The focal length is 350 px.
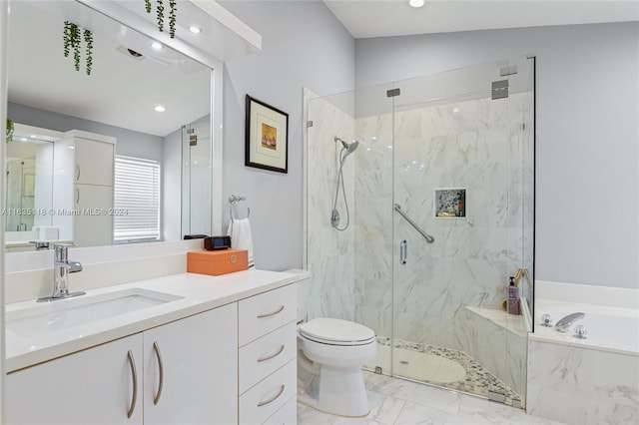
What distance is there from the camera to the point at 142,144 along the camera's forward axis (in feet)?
5.16

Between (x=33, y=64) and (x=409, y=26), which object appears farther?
(x=409, y=26)

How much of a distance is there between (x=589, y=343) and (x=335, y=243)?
5.72 feet

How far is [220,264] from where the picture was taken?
1.64 metres

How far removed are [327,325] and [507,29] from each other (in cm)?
286

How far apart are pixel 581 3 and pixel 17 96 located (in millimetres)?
3327

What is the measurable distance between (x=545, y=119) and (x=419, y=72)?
1146 millimetres

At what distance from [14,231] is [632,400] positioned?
286cm

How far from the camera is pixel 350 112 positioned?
3012 millimetres

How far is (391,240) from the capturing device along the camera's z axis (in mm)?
2846

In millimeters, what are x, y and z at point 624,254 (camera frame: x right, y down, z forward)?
(2259, 314, 2619)

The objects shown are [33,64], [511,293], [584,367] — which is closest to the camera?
[33,64]

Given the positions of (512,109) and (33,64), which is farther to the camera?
(512,109)

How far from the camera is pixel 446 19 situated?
9.77 feet

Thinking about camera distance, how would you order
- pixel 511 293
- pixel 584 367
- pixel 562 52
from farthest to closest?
pixel 562 52 > pixel 511 293 > pixel 584 367

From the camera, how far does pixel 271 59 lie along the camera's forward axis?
231cm

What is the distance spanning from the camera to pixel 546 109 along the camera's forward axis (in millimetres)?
2844

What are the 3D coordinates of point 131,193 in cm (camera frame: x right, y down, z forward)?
(-81, -8, 151)

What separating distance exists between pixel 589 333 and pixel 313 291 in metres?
1.94

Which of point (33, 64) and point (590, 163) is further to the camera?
point (590, 163)

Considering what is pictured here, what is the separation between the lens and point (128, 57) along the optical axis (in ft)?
4.90

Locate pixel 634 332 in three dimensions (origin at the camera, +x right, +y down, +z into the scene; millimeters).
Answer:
(2103, 803, 2361)

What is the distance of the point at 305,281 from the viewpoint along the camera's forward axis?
2.34 metres
